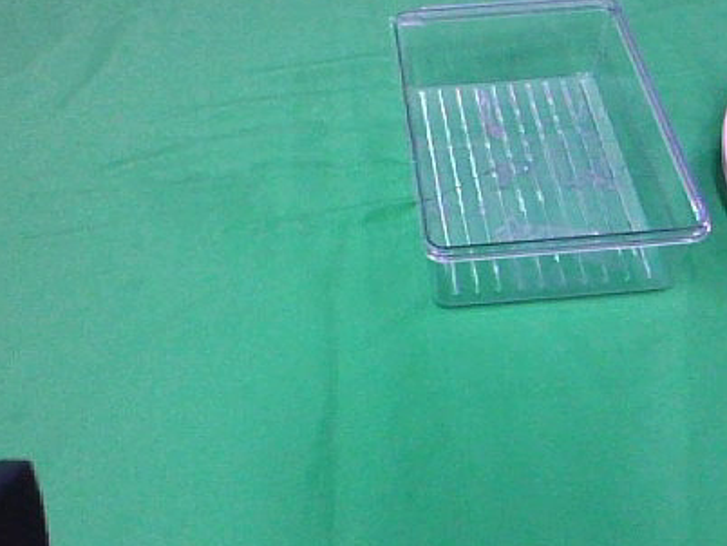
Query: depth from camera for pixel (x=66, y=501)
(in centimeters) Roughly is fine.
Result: 39 cm
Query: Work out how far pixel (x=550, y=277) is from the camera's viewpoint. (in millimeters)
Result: 432 mm
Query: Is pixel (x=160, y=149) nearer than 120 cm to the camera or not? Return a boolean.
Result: true
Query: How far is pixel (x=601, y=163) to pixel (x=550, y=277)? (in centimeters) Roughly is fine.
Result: 11 cm
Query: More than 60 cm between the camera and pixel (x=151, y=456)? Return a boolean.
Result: false
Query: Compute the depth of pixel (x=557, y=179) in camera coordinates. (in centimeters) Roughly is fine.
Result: 50 cm
